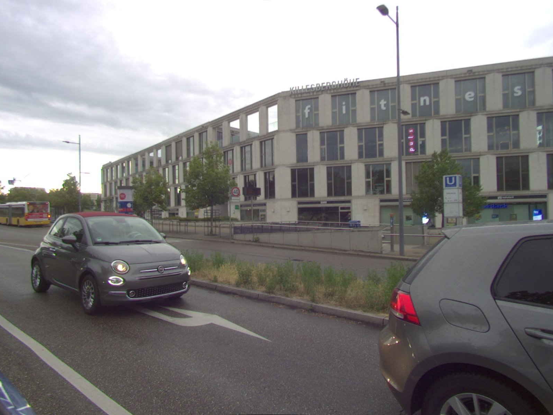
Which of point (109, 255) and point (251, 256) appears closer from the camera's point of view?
point (109, 255)

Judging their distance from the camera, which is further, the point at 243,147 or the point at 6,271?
the point at 243,147

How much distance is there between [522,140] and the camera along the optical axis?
34.0 meters

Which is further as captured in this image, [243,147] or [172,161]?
[172,161]

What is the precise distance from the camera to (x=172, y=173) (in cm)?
6277

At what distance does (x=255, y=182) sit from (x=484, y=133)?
25.7m

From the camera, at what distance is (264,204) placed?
42914mm

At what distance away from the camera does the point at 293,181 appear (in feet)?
133

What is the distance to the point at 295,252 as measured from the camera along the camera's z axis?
1645 centimetres

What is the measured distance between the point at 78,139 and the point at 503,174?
45613 mm

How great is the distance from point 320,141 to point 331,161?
266cm

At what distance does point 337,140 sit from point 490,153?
15125 mm

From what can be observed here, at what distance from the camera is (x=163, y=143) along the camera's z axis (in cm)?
6512

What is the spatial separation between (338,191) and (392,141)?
25.1 ft

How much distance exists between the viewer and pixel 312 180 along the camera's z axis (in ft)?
146

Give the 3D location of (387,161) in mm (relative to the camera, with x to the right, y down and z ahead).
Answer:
(11998, -4795, 37432)

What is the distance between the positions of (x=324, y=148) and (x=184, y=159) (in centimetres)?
2880

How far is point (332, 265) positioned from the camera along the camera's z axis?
473 inches

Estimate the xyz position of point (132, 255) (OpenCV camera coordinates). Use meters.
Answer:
(-2.21, 0.72, 5.23)

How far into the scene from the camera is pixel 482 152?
114ft

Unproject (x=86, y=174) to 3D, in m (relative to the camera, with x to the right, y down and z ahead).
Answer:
(-22.10, -3.69, 39.58)

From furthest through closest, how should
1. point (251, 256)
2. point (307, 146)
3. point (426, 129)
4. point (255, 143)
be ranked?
1. point (255, 143)
2. point (307, 146)
3. point (426, 129)
4. point (251, 256)

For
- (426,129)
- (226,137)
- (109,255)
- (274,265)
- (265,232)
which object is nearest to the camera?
(109,255)
